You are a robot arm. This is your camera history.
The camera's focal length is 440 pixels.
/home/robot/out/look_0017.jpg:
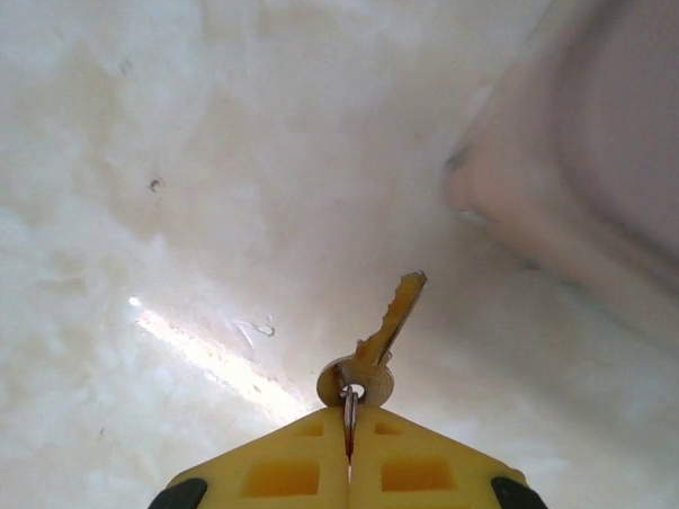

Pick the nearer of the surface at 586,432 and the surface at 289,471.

The surface at 289,471

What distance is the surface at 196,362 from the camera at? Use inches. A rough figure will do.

6in

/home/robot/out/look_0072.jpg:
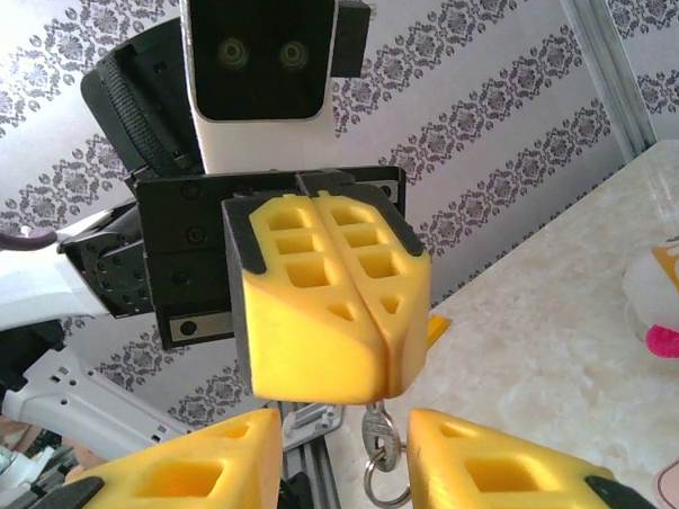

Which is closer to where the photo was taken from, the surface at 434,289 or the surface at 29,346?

The surface at 29,346

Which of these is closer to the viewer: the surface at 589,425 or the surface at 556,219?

The surface at 589,425

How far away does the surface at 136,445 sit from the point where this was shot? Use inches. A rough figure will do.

16in

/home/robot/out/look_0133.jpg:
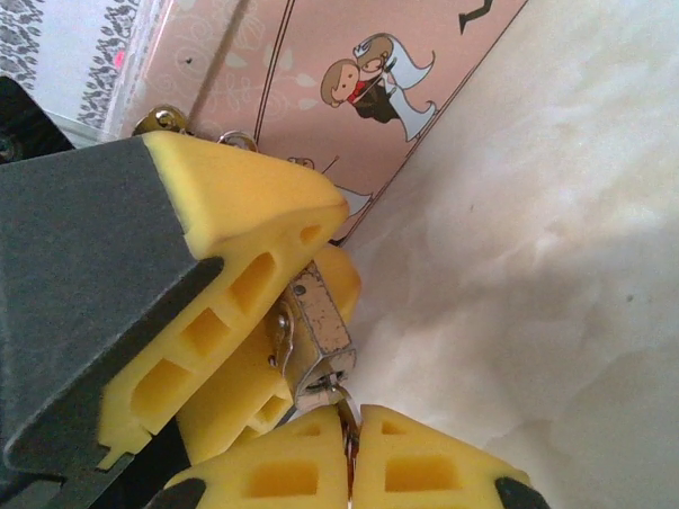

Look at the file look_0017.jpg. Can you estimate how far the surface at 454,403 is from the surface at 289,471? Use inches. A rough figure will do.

3in

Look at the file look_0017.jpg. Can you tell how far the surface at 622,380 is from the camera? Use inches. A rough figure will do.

5in

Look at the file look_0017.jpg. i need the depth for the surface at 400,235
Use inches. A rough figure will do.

5in

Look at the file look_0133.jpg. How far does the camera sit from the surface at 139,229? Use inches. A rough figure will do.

3in

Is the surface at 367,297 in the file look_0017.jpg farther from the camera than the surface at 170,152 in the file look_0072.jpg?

No

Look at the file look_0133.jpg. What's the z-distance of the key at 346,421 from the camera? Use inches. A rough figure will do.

3in

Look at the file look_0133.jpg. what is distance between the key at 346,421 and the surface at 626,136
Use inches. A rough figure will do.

3in

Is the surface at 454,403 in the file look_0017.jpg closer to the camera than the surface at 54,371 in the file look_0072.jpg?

Yes

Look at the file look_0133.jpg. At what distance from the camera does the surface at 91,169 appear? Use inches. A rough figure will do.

3in

